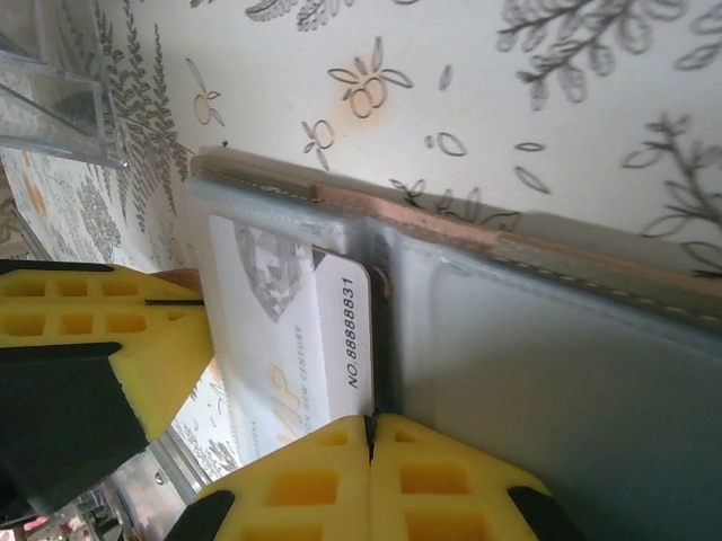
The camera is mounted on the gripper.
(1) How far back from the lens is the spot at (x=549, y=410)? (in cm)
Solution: 6.5
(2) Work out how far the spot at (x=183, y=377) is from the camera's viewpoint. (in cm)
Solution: 13.5
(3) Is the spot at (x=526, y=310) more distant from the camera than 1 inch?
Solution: yes
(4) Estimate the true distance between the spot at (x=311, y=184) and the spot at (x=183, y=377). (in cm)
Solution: 7.9
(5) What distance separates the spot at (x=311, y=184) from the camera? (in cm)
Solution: 9.5
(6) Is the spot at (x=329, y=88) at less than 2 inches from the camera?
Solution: no
